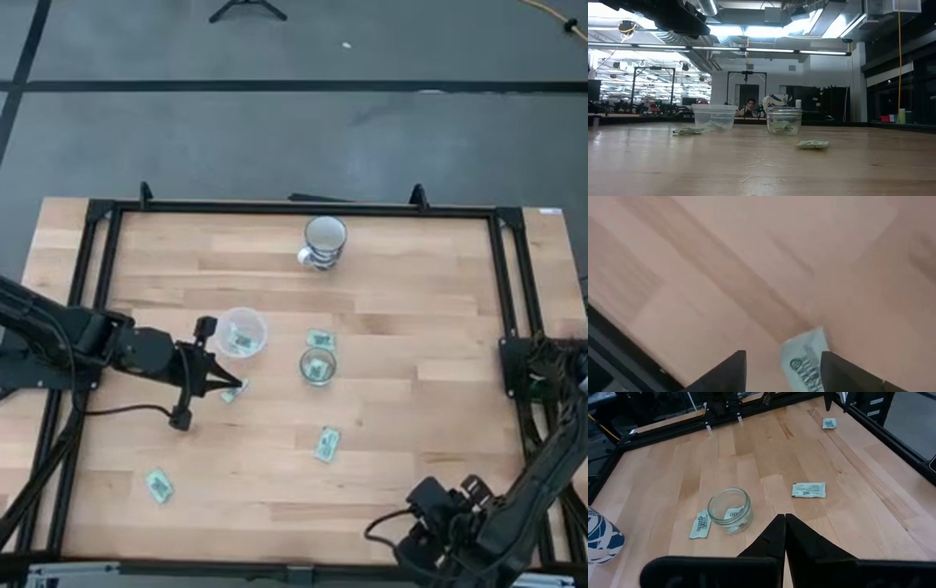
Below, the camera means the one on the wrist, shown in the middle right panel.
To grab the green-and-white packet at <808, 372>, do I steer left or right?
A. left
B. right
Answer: B. right
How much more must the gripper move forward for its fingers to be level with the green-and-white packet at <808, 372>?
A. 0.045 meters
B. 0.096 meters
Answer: A. 0.045 meters
